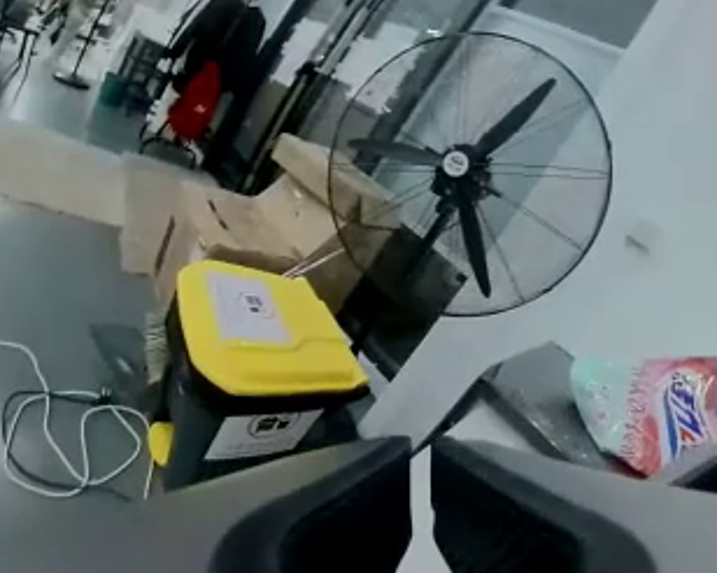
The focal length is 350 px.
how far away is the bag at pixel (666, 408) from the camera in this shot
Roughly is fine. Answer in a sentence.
The bag at pixel (666, 408) lies at roughly 334 mm from the camera.
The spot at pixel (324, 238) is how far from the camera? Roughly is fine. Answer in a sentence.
Relative to the camera, the spot at pixel (324, 238) sits at a depth of 1329 mm.
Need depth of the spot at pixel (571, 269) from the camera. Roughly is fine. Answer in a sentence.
The picture puts the spot at pixel (571, 269) at a depth of 766 mm.
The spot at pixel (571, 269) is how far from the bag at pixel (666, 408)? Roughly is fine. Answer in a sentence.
The vector from the bag at pixel (666, 408) to the spot at pixel (571, 269) has a length of 497 mm.
